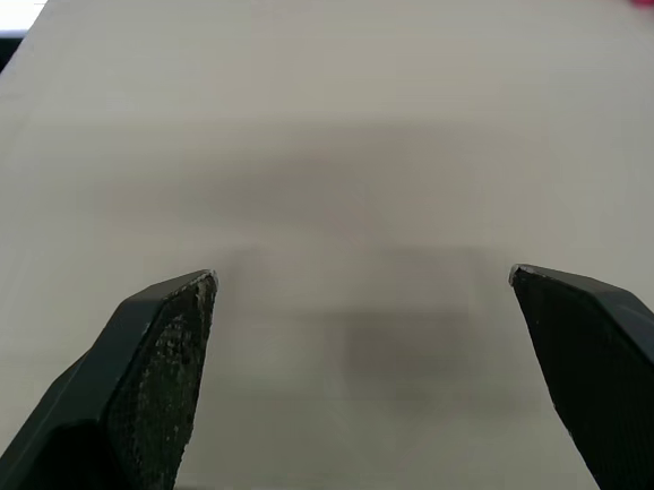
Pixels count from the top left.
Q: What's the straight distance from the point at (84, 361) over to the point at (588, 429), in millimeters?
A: It comes to 81mm.
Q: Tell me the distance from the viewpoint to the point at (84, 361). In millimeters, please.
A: The depth is 64mm.
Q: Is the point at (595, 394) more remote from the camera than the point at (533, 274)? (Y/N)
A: N.
